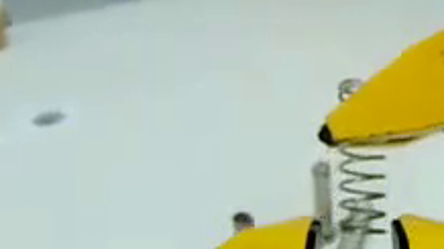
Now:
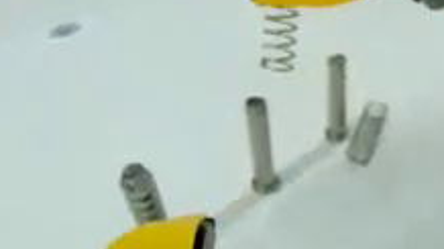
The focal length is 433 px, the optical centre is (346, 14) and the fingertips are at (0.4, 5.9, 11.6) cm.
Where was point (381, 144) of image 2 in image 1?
[369, 243]
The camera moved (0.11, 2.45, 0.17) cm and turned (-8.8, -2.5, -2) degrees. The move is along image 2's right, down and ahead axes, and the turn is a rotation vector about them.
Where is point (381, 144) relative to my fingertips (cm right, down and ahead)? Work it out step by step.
In image 1: (369, 243)
Lens distortion: too large to triangulate
Depth ≈ 27.3 cm
Right of the camera ≈ 2.2 cm
Down from the camera ≈ 8.5 cm
Offset = (right, down, depth) - fingertips = (2.2, 8.5, 27.3) - (0.4, 5.9, 11.6) = (1.8, 2.6, 15.7) cm
If I closed now, would that point be between the fingertips? no
